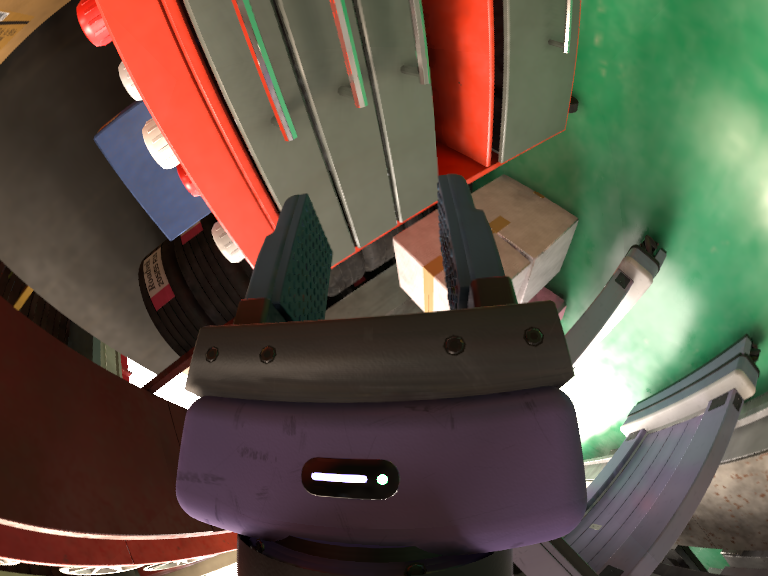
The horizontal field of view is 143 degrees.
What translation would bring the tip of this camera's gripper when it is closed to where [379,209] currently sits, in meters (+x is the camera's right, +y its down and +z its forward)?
(-0.005, -0.090, 0.333)

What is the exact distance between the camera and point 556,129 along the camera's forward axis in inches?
23.99

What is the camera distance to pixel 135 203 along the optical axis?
100.8cm

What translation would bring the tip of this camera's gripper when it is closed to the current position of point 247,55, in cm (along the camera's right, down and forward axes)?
(-12.7, -19.1, 8.5)

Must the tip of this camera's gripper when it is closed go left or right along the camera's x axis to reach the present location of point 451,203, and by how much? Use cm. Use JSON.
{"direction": "right", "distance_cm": 2.5}

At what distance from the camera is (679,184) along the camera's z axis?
50.6 cm

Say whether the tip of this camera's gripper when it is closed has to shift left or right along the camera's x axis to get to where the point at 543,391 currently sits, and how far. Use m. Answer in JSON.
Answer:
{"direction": "right", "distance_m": 0.035}

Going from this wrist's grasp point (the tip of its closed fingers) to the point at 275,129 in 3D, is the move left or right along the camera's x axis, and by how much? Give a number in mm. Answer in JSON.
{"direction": "left", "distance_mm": 114}

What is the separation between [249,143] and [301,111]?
0.217 ft

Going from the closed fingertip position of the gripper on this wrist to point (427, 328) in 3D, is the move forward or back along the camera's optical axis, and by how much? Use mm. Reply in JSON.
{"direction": "back", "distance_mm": 62}

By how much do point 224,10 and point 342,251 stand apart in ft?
1.210

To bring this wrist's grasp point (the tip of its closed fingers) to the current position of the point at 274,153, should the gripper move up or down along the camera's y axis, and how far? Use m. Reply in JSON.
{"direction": "up", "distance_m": 0.119}

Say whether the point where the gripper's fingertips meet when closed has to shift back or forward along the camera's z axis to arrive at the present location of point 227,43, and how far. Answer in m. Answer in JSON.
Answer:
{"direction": "forward", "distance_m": 0.065}

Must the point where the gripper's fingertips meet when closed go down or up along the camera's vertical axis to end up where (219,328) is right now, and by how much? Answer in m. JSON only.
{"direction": "down", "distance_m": 0.041}

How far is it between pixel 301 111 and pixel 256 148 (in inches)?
2.49

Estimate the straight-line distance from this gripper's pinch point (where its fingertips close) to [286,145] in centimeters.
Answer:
24.5

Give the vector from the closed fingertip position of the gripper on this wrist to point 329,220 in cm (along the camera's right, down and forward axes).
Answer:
(-7.4, -6.4, 28.9)

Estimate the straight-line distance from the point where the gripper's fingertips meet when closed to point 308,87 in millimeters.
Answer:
247

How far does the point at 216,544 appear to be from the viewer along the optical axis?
1.011m

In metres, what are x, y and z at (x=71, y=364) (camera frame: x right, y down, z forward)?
(-0.852, 0.209, 0.506)
